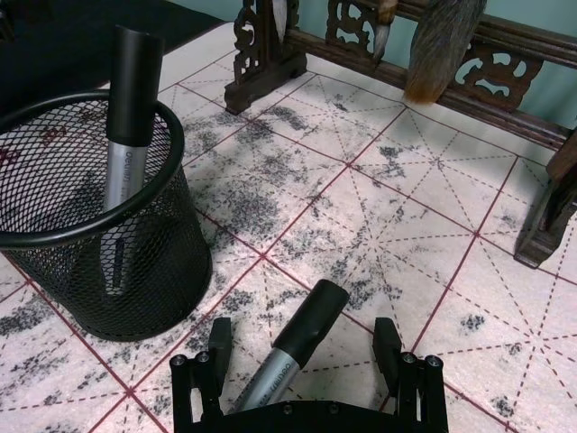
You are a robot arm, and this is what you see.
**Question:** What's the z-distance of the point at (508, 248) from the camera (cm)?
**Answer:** The depth is 22.5 centimeters.

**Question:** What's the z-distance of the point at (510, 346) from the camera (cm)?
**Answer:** The depth is 18.6 centimeters.

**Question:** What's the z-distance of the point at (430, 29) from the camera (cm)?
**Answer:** The depth is 18.9 centimeters.

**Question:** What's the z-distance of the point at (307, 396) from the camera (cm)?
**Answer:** The depth is 17.3 centimeters.

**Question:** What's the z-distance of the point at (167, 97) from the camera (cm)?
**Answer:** The depth is 33.0 centimeters.

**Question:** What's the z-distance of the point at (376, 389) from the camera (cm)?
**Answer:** The depth is 17.4 centimeters.

